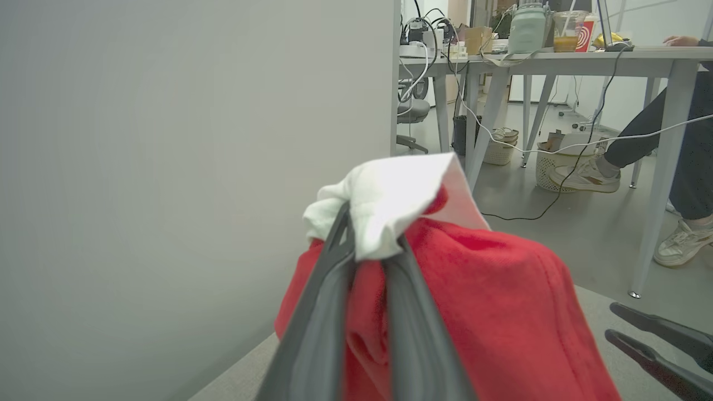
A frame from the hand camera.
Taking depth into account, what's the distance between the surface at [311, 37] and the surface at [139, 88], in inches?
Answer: 10.7 in
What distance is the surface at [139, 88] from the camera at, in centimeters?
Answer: 30.0 cm
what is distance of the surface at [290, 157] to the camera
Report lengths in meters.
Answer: 0.518 m
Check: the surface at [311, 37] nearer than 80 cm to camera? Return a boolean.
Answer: true
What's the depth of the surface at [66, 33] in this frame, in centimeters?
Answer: 23.7 cm
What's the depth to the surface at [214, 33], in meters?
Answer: 0.337 m
